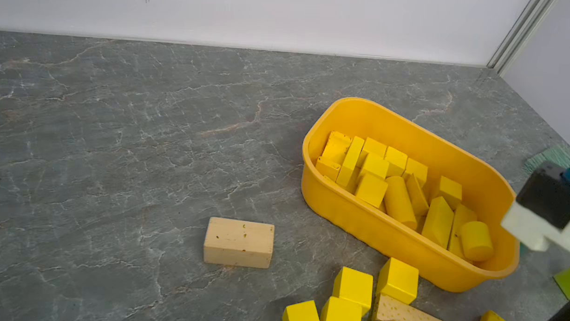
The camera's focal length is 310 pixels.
**how long is the plain tan wooden block at pixel (238, 243)
Use inches. Digits only.**
2.3

**Which sits further from the lens, the plain tan wooden block at pixel (238, 243) or the yellow-orange oval plastic tub at pixel (358, 117)?**
yellow-orange oval plastic tub

